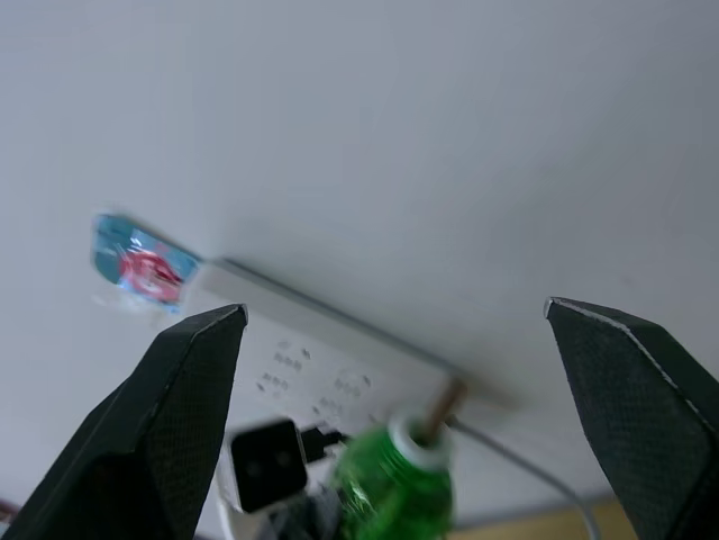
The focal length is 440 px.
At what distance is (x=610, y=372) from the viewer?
78 mm

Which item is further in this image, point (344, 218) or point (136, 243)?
point (136, 243)

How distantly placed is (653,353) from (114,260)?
32.5cm

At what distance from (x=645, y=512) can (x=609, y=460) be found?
11mm

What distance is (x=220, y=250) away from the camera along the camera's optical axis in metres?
0.281

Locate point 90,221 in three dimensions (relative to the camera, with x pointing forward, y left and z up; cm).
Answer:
(28.8, 17.8, 3.3)

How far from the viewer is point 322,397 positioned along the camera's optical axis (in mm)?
308

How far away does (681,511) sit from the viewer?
6.2 cm

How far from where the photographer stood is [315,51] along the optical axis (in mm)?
181

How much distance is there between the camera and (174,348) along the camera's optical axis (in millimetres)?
72

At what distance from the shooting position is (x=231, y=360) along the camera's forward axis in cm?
9.4

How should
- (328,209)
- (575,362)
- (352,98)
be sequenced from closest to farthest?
(575,362) → (352,98) → (328,209)

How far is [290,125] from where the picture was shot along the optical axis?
0.680ft

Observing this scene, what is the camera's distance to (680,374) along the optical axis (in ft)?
0.212

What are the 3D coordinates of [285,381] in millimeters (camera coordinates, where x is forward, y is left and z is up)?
(305, 51, -77)

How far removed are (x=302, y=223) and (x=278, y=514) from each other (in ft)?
0.502

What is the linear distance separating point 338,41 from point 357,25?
10 mm

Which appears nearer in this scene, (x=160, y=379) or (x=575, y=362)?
(x=160, y=379)

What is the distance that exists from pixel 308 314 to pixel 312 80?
136 millimetres

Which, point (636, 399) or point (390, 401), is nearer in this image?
point (636, 399)

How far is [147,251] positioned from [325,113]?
0.167 metres

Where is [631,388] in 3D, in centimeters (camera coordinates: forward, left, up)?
(7.2, -4.5, -1.9)

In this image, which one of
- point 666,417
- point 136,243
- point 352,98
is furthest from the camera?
point 136,243
